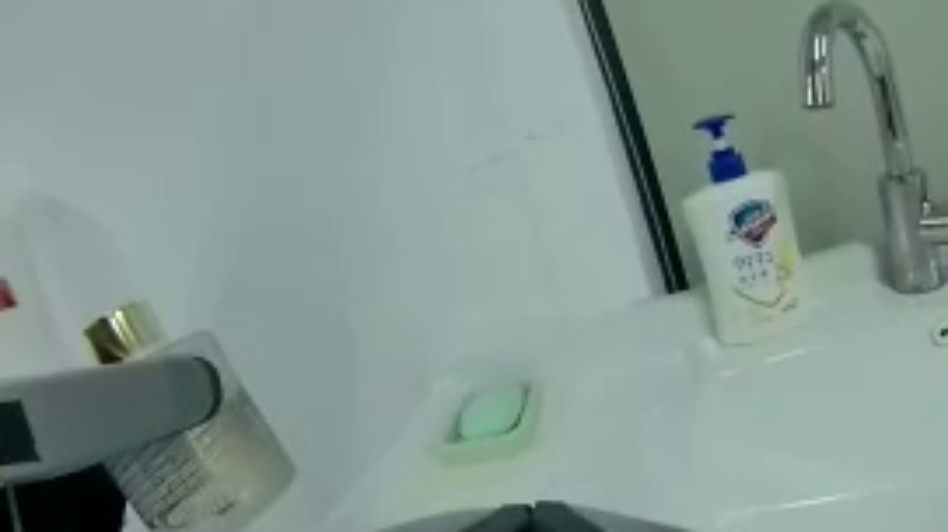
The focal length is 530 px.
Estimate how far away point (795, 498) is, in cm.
36.2
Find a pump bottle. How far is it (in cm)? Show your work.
Pixel: (743, 236)
Edge pixels: (717, 129), (771, 335)
Apparent size = √((771 − 717)² + (335 − 129)²) = 213 px
Actual size ≈ 18.7 cm
Distance = focal length × actual size / apparent size = 530 × 18.7 / 213 = 46.5 cm
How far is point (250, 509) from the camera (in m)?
0.170
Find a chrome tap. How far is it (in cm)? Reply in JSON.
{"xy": [911, 232], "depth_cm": 41.2}
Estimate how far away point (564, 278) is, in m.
0.560
